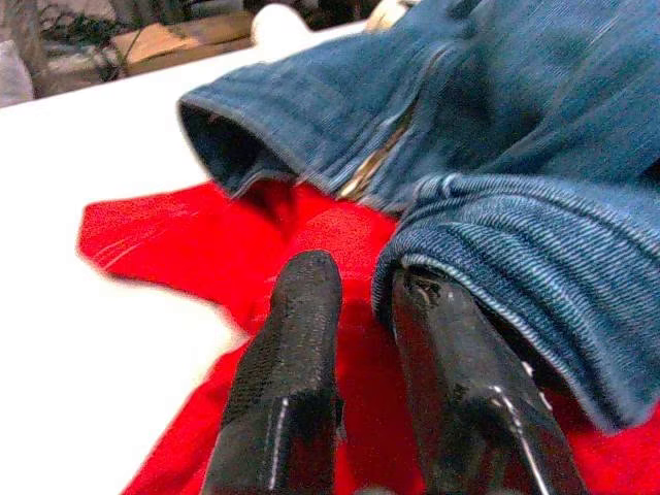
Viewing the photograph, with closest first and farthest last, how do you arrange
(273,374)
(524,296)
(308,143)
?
(273,374), (524,296), (308,143)

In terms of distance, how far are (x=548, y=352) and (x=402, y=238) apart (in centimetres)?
3.8

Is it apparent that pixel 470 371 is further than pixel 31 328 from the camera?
No

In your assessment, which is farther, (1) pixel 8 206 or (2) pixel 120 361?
(1) pixel 8 206

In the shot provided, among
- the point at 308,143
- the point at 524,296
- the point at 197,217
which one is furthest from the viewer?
the point at 197,217

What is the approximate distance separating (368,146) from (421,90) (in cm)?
3.1

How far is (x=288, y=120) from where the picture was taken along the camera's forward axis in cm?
17.4

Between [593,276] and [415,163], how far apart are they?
0.098m

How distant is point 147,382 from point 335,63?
15.9cm

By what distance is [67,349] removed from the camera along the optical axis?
0.631 feet

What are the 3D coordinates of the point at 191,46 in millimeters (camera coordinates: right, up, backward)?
(-345, 494, -1016)

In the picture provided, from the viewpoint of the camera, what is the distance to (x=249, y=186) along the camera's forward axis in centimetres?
21.1

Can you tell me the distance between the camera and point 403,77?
0.178m

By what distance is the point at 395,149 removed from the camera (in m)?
0.172

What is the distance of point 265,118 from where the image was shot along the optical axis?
0.561ft

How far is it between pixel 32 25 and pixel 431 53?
3.470ft

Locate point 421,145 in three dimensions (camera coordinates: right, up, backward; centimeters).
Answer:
(3.6, 4.1, -16.9)

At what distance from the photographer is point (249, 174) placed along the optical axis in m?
0.207

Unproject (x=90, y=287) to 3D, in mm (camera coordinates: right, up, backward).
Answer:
(-129, -20, -221)

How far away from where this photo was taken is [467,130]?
0.527ft

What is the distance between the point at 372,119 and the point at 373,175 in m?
0.026

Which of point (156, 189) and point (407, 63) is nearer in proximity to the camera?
point (407, 63)

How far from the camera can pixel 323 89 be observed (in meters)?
0.182
